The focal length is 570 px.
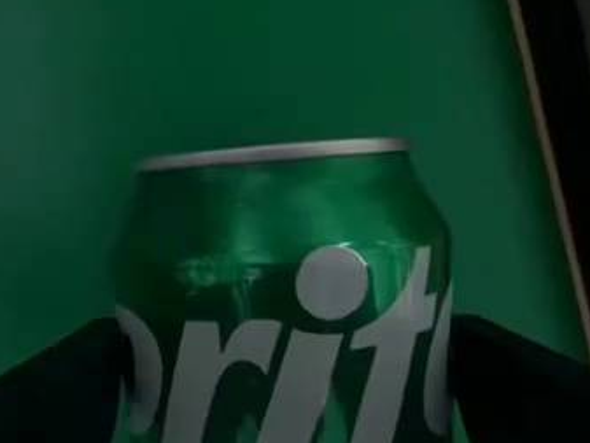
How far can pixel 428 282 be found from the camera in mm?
90

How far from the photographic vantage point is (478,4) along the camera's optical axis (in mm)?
138

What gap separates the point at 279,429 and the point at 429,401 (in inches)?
0.99

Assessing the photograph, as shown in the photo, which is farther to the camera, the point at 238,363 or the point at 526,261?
the point at 526,261

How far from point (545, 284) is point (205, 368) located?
0.101 metres

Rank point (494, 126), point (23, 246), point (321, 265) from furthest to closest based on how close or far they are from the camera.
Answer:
point (494, 126) → point (23, 246) → point (321, 265)

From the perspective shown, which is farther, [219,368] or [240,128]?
[240,128]

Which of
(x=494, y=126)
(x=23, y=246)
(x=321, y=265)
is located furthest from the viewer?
(x=494, y=126)

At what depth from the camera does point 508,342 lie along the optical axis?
95 mm

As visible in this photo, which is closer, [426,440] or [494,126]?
[426,440]

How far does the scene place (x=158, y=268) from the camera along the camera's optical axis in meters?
0.085

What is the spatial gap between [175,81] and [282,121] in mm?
26

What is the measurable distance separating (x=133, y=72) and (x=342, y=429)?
0.283 ft

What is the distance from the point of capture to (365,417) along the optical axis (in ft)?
0.278

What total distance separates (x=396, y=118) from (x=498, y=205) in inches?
1.31

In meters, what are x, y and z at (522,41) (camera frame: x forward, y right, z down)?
(0.139, 0.051, -0.041)

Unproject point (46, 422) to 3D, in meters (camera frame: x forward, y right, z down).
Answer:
(0.067, -0.031, 0.025)

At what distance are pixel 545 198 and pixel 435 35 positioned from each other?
0.048 meters

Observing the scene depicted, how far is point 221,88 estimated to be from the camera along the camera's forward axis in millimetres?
128

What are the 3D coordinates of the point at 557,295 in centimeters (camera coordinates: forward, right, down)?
(15.1, 6.5, 1.9)

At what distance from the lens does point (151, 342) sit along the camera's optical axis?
87mm

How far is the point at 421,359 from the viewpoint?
0.293 ft

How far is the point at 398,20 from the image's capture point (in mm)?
135
